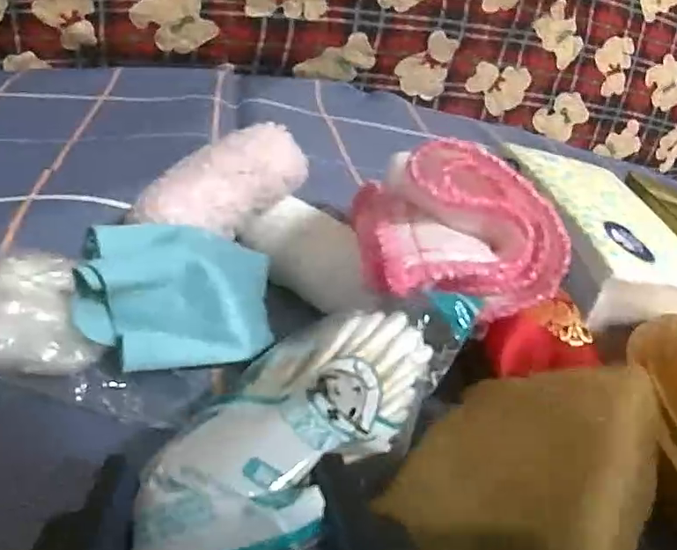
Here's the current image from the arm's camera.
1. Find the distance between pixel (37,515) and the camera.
11.2 centimeters
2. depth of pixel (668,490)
15.2 centimeters
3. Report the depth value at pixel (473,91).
53.9 centimeters
